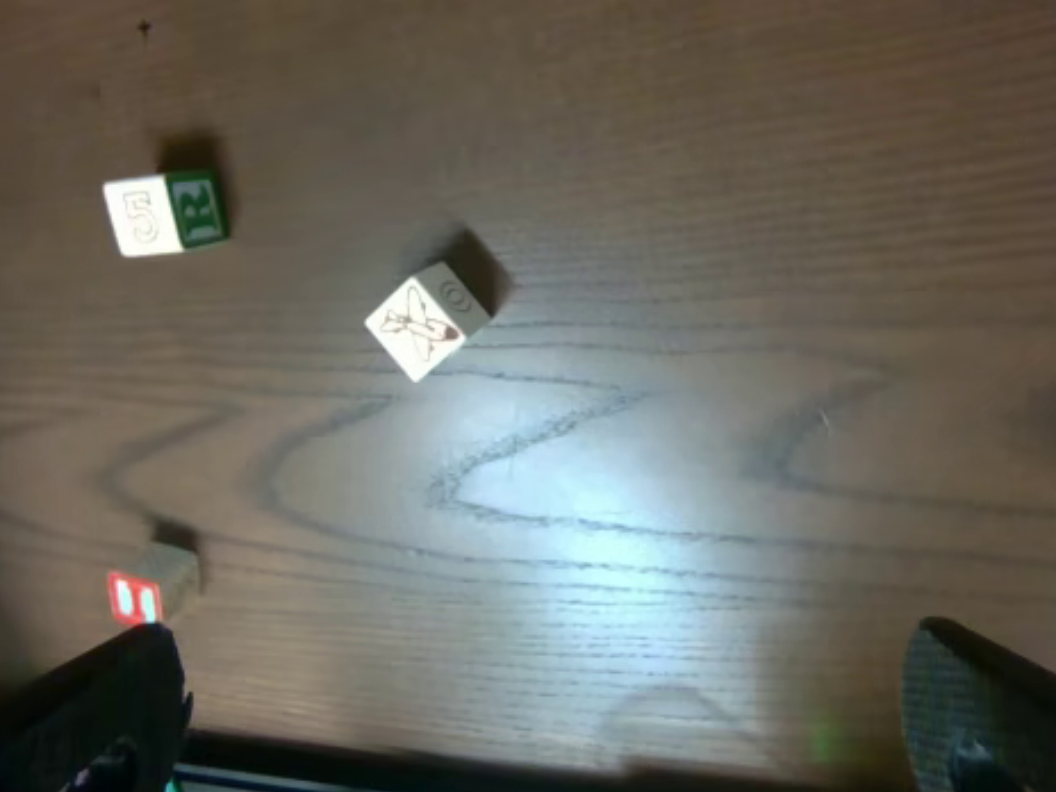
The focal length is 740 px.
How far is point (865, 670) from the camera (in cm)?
30.5
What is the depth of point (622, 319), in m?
0.28
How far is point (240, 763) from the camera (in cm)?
41.8
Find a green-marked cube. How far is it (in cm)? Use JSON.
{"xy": [165, 205], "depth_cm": 28.3}
